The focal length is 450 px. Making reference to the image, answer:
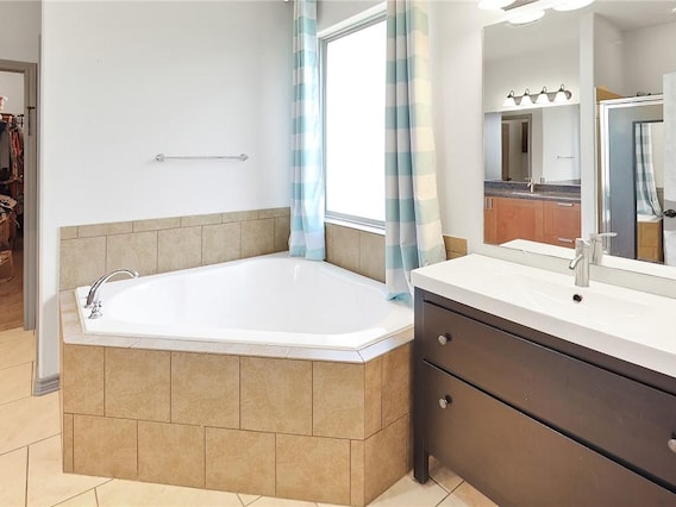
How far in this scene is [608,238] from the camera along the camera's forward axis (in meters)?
1.66

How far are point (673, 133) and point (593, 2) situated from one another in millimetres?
578

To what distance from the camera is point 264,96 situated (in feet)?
9.97

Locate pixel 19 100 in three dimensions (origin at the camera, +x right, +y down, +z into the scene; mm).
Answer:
(-4244, -2039, 5915)

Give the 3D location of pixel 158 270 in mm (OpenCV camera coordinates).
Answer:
(-1092, 105, 2716)

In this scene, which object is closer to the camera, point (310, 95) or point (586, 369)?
point (586, 369)

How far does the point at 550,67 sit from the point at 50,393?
2.94 m

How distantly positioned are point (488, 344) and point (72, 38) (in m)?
2.51

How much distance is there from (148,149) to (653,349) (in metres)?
2.58

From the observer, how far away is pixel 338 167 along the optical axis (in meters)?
3.10

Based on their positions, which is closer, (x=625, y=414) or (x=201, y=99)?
(x=625, y=414)

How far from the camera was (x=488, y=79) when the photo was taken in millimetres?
1978

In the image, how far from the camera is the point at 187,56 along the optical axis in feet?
8.90

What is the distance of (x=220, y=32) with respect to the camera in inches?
111

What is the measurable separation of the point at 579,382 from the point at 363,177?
193cm

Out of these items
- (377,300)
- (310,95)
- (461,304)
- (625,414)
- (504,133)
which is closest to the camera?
(625,414)

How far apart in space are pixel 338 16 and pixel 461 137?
4.12 ft

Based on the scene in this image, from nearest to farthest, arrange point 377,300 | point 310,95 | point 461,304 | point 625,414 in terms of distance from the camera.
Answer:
point 625,414, point 461,304, point 377,300, point 310,95

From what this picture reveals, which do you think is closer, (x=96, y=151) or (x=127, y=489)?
(x=127, y=489)

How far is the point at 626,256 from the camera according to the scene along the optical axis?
1625 millimetres

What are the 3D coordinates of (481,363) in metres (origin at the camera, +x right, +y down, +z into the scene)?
(0.48, 0.37, 1.51)

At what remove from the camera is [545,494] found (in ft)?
4.45

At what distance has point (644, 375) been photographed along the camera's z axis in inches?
43.7
